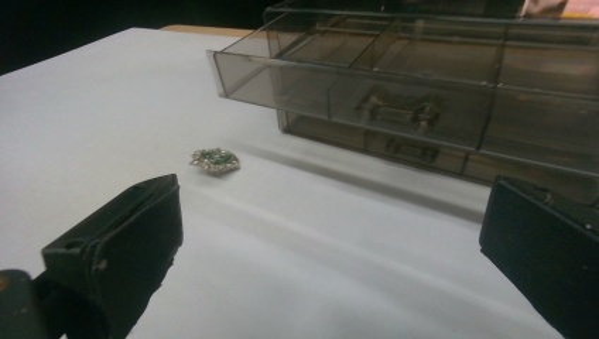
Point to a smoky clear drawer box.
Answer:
[424,91]

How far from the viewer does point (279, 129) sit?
28.0 cm

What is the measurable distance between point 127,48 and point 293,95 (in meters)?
0.496

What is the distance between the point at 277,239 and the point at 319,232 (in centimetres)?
2.7

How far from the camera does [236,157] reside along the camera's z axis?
258 millimetres

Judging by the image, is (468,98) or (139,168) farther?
(139,168)

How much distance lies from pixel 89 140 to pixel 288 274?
0.839ft

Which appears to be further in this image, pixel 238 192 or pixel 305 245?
pixel 238 192

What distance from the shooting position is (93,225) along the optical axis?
62 mm

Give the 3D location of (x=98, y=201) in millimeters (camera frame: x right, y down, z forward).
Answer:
(-153, 25, 233)

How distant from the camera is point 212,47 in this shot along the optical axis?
19.40 inches

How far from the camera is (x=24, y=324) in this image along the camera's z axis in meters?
0.046

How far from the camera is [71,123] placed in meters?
0.334

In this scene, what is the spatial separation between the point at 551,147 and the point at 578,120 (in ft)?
0.041

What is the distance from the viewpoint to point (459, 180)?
219mm

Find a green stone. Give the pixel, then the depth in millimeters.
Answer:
[215, 161], 245 millimeters

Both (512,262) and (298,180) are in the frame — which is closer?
(512,262)

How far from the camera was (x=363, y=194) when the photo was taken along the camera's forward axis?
0.217m

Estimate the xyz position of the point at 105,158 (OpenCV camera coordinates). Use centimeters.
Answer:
(-17.5, -0.9, 27.6)
